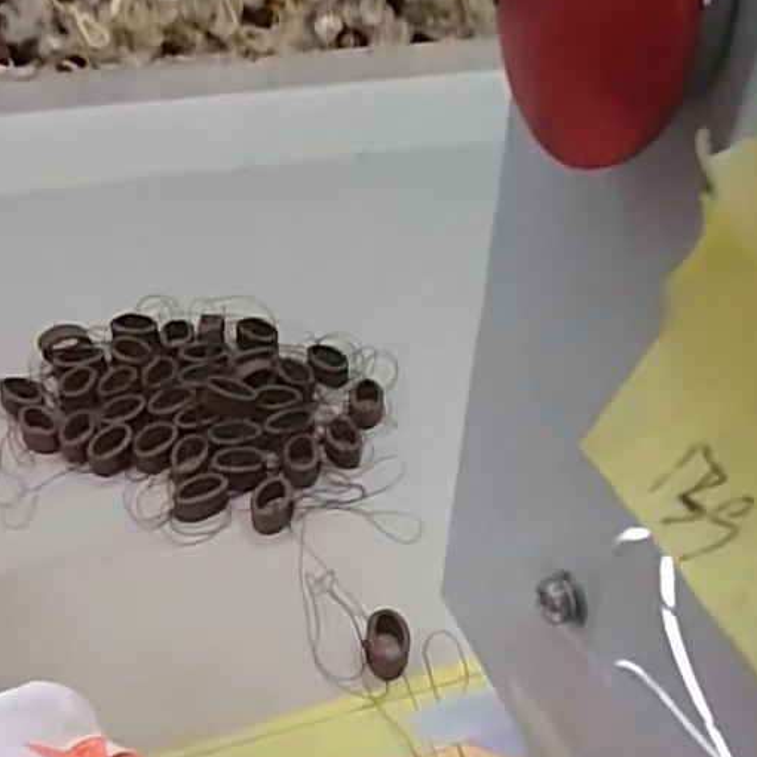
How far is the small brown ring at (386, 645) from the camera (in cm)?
31.2
